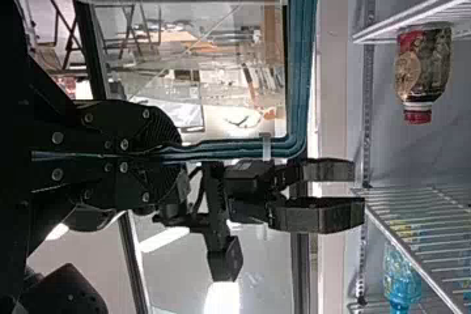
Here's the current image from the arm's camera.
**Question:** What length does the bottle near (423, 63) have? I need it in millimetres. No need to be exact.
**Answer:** The physical length of the bottle near (423, 63) comes to roughly 134 millimeters.

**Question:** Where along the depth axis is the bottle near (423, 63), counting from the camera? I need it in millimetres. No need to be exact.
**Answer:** The bottle near (423, 63) is at a depth of 378 millimeters.

